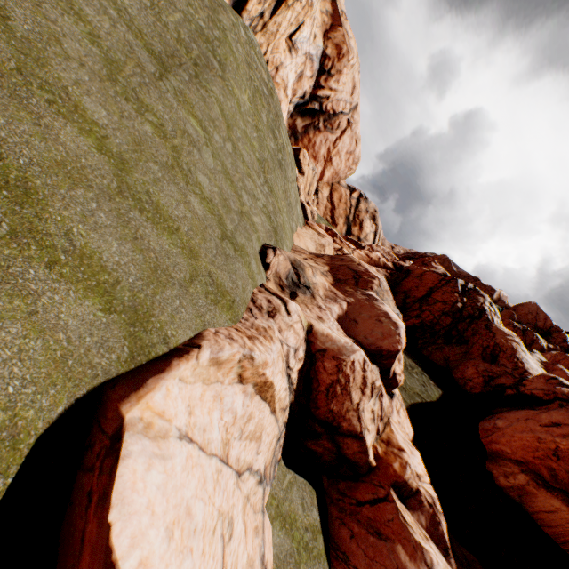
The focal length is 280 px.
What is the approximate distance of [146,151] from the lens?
916 cm

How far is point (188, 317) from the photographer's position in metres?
8.09

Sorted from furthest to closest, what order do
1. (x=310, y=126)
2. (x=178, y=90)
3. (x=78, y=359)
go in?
(x=310, y=126) → (x=178, y=90) → (x=78, y=359)

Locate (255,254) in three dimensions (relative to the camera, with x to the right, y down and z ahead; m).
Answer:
(-1.41, -1.45, 13.88)

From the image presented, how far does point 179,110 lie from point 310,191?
33.7 metres

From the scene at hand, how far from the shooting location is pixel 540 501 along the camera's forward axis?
1698cm

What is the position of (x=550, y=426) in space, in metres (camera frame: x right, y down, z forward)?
(18.67, 9.95, 19.95)

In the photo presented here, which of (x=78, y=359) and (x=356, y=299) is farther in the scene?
(x=356, y=299)

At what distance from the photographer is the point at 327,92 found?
4319cm

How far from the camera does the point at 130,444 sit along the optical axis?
4.59 metres

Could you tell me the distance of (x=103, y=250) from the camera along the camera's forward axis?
652 cm

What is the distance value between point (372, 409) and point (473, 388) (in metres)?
21.0

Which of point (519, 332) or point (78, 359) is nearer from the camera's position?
point (78, 359)

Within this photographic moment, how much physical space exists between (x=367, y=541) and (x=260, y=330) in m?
9.54

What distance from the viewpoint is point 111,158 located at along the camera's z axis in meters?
7.77

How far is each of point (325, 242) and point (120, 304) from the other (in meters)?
25.4

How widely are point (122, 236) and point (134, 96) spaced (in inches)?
238

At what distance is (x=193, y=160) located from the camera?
37.7 feet

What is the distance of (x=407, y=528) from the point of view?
11.8 m

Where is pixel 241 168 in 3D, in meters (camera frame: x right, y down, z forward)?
(-2.39, -6.43, 15.76)

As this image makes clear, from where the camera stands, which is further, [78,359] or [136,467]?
[78,359]

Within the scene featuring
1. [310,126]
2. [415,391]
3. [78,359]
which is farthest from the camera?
[310,126]

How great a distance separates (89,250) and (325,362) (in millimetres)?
9726
